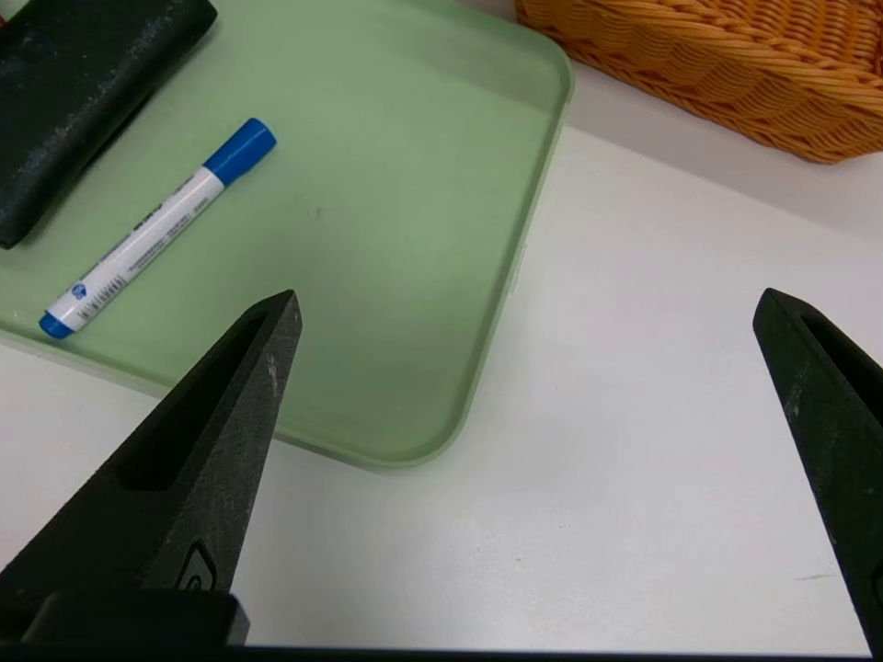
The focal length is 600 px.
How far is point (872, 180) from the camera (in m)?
0.37
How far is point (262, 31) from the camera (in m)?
0.34
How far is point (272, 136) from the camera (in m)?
0.31
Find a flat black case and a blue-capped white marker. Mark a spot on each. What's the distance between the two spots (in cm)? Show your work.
Flat black case: at (28, 111), depth ≈ 27.1 cm
Blue-capped white marker: at (155, 225), depth ≈ 28.6 cm
Gap in the image plane ≈ 7.1 cm
Depth gap = 28.6 - 27.1 = 1.5 cm
Distance = sqrt(gap in the image plane^2 + depth gap^2) = sqrt(7.1^2 + 1.5^2) = 7.3 cm
